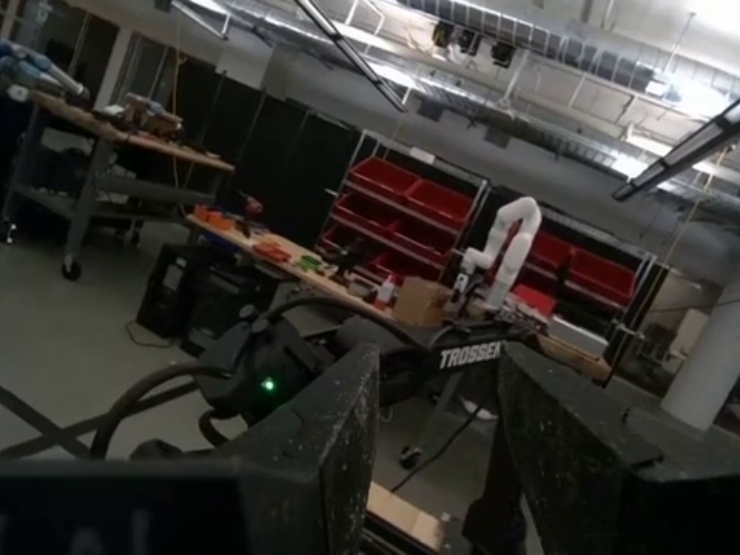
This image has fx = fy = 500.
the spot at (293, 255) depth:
10.7 ft
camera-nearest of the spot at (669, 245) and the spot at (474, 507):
The spot at (474, 507)
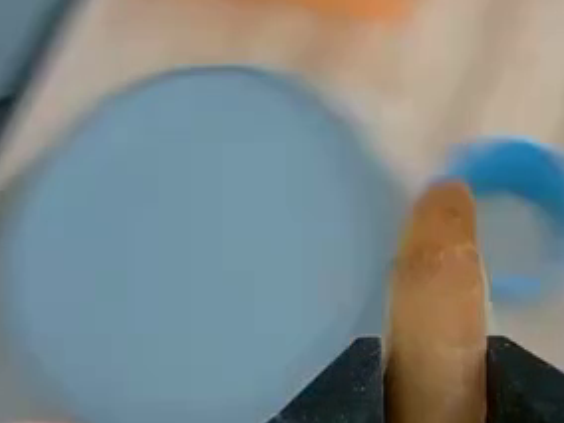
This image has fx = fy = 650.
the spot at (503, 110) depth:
1.4 ft
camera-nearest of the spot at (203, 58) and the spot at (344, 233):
The spot at (344, 233)
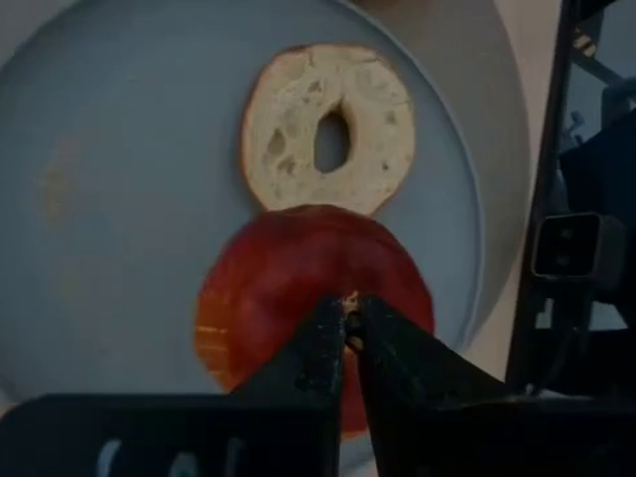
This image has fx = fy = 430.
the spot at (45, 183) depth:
0.6 ft
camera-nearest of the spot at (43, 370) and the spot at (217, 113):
The spot at (43, 370)
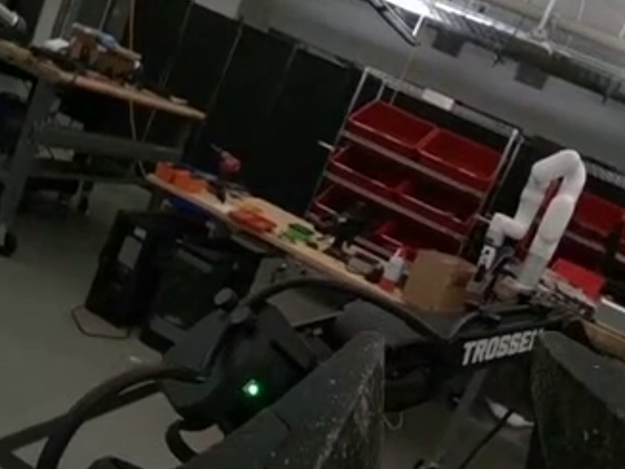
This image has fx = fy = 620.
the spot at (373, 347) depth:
0.3 ft
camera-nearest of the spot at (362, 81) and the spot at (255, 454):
The spot at (255, 454)
